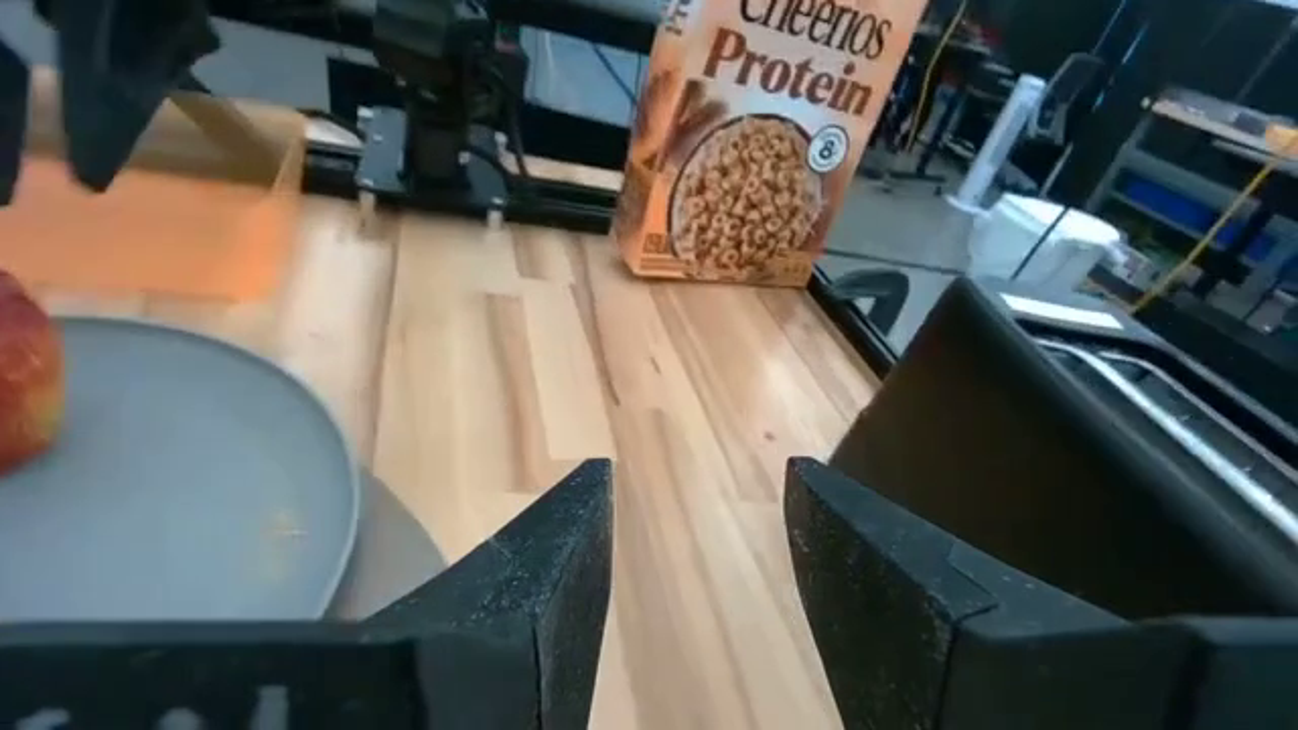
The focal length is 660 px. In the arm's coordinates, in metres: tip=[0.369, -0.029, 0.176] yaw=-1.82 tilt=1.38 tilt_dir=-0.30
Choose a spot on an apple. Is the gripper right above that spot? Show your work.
Apple: at (43, 392)
Going straight down, the gripper lands: below the image
Error right in the image ≈ -0.222 m
Error up in the image ≈ 0.132 m
Image right, in the arm's axes = (cos(yaw), sin(yaw)) = (cos(-1.82), sin(-1.82)) = (-0.247, -0.969)
Image up, in the arm's axes = (-sin(yaw), cos(yaw)) = (0.969, -0.247)
Move = error right × image right + error up × image up = -0.222 × (-0.247, -0.969) + 0.132 × (0.969, -0.247) = (0.183, 0.183) m
Goal = tip + move = (0.369, -0.029) + (0.183, 0.183) = (0.552, 0.154) m
Length of the move = √(0.183² + 0.183²) = 0.259 m
Lined up (within 0.02 m)? 0.259 ≥ 0.02, so no
